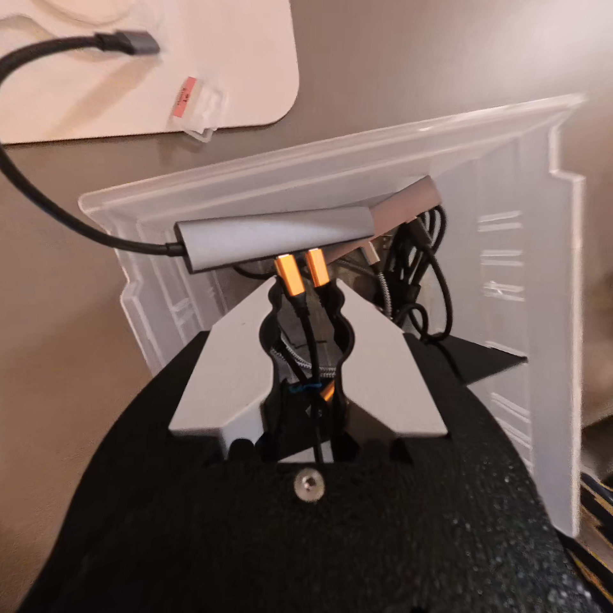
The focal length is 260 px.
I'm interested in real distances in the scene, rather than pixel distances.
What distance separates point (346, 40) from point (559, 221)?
184mm

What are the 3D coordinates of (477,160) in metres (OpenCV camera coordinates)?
(0.108, -0.092, 0.162)

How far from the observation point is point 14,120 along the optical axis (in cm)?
15.0

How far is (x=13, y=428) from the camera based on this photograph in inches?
7.22

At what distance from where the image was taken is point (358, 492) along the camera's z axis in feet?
0.160

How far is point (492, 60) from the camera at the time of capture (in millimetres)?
208

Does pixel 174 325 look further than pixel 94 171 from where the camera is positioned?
No

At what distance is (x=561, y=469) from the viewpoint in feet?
0.574

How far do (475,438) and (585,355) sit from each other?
369 mm

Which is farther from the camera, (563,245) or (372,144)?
(563,245)

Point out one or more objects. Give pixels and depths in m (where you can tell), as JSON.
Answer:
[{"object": "white mat", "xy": [166, 83], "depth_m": 0.162}, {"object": "silver braided cable", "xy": [384, 291]}, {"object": "grey hub", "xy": [275, 237], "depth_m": 0.120}, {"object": "clear plastic box", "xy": [331, 159]}, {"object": "grey plug", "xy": [132, 41], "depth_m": 0.151}]

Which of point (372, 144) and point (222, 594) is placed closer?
point (222, 594)

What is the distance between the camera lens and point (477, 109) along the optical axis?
0.698 feet

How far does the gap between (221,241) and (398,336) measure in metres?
0.080

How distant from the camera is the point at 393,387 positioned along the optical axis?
7.4 centimetres

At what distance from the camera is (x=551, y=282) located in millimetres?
147

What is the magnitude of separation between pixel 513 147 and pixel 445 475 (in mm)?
175

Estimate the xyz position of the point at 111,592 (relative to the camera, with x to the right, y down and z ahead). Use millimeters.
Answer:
(-29, 42, 38)
